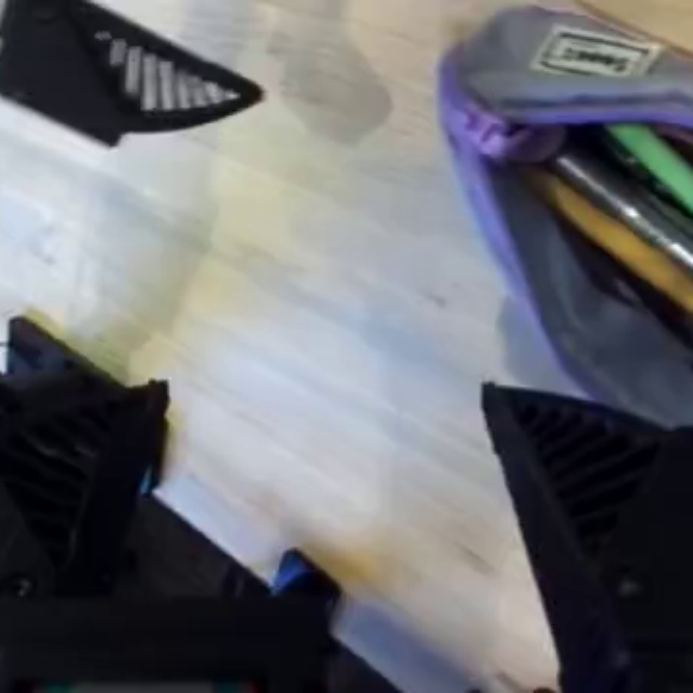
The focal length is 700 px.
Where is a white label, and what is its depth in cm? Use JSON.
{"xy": [576, 51], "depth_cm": 25.3}
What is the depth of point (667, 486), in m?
0.126
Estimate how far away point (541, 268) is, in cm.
23.7
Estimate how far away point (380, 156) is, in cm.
37.2
